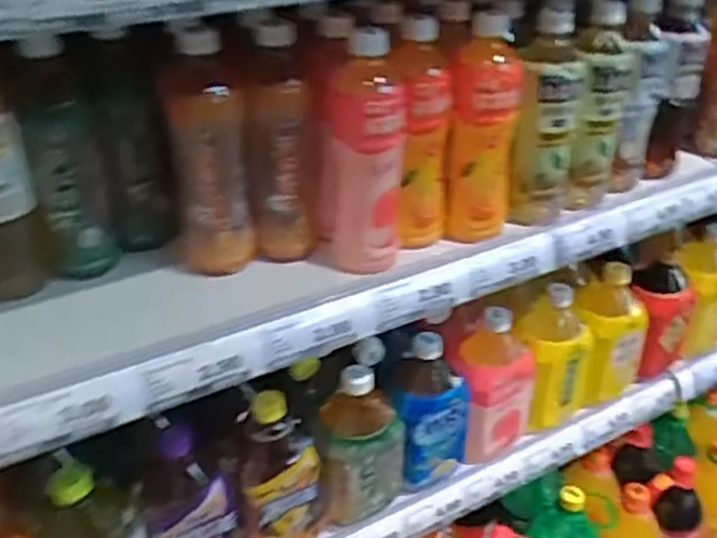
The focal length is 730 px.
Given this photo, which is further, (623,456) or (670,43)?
(623,456)

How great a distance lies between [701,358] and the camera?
1.050 meters

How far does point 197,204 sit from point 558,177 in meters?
0.358

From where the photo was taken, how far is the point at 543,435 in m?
0.945

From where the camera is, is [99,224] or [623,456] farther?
[623,456]

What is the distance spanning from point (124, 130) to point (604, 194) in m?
0.495

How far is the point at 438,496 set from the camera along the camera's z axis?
0.877 metres

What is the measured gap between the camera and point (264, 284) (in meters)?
0.673

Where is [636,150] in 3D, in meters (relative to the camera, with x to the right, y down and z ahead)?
(0.299, -0.127, 0.782)

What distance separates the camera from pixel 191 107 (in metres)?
0.582

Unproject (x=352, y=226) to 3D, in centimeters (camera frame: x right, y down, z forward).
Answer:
(-0.5, -3.9, 66.5)

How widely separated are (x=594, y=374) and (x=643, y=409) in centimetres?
13.1

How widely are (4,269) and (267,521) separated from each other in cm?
35.6

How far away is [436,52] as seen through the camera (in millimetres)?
627

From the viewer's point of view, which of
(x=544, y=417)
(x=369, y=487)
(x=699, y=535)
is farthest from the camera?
(x=699, y=535)

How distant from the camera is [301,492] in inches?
29.27

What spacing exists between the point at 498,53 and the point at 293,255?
260 millimetres

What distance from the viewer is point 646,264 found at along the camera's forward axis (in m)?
0.982

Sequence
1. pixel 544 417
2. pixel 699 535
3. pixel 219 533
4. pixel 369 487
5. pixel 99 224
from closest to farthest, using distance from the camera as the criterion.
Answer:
pixel 99 224 → pixel 219 533 → pixel 369 487 → pixel 544 417 → pixel 699 535

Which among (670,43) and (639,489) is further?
(639,489)

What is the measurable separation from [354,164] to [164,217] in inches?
7.60

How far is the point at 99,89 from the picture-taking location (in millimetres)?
583

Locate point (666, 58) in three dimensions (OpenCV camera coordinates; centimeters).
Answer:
(31.0, -21.1, 73.0)
